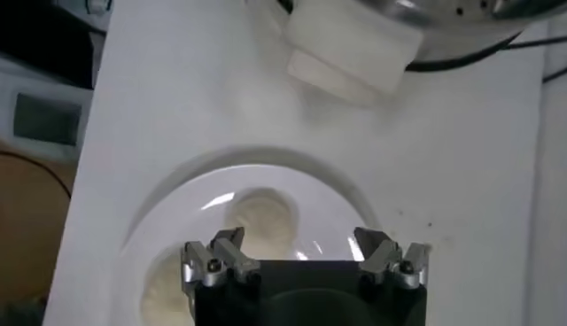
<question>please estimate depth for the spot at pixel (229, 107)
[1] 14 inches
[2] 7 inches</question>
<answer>[1] 14 inches</answer>
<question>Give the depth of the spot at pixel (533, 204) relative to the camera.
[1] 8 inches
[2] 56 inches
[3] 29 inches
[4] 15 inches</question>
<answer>[4] 15 inches</answer>
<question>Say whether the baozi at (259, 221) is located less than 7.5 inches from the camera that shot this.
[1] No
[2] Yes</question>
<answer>[1] No</answer>
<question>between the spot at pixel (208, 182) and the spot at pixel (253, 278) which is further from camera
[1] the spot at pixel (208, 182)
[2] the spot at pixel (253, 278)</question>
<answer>[1] the spot at pixel (208, 182)</answer>
